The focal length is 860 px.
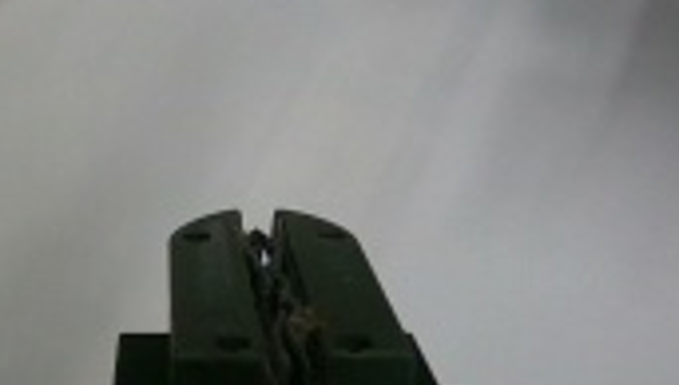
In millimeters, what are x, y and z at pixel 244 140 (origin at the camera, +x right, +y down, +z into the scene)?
(-30, -16, 263)

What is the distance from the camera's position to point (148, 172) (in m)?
0.25

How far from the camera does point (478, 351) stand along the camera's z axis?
0.793ft

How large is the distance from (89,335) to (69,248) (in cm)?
2.7

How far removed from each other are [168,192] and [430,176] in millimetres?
80

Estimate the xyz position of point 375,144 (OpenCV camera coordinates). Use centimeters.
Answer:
(0.9, -1.4, 27.4)

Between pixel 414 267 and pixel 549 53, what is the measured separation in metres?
0.10

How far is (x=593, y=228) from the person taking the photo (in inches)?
10.85

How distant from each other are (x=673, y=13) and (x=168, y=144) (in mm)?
192

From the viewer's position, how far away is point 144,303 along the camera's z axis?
225 mm

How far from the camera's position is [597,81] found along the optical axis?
0.31 m

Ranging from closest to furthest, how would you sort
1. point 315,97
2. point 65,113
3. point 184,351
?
point 184,351, point 65,113, point 315,97

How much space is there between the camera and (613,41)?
32.4 centimetres

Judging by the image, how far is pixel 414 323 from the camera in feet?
0.79

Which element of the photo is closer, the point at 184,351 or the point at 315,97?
the point at 184,351

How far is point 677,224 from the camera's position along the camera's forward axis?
284 millimetres

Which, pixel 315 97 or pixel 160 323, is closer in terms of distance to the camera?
pixel 160 323

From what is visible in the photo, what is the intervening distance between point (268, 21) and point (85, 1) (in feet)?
0.20

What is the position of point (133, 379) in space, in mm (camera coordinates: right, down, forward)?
(-21, 19, 86)

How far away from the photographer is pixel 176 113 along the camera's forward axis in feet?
0.86

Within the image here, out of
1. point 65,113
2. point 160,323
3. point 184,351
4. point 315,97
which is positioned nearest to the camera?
point 184,351
